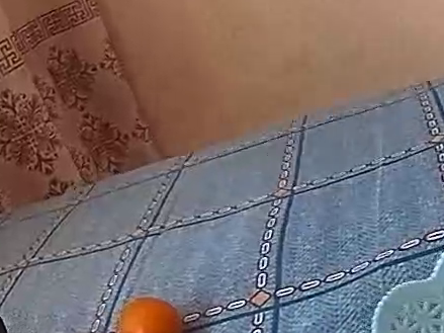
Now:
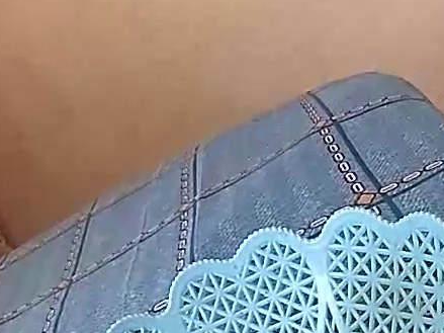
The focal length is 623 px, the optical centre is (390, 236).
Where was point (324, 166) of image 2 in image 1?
out of view
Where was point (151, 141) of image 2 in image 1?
[324, 71]
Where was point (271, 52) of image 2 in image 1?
out of view
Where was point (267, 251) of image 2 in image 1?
out of view
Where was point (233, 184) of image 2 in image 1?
out of view
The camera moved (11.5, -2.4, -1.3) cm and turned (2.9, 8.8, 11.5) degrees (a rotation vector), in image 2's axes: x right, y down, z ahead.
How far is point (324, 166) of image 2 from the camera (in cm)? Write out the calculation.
Match in image 1: out of view, so can't triangulate
Depth ≈ 43.1 cm
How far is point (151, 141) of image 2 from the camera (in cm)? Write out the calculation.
Match in image 1: (324, 71)
Lens distortion: too large to triangulate
Depth ≈ 117.8 cm
